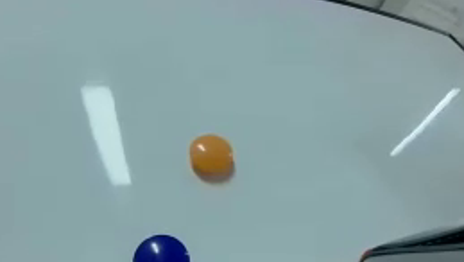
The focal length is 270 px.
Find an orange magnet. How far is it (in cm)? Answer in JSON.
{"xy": [212, 157], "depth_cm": 17.0}
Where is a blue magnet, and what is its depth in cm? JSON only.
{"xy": [162, 259], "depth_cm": 12.4}
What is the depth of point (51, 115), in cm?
17.2
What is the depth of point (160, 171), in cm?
16.7
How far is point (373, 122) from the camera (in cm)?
24.9
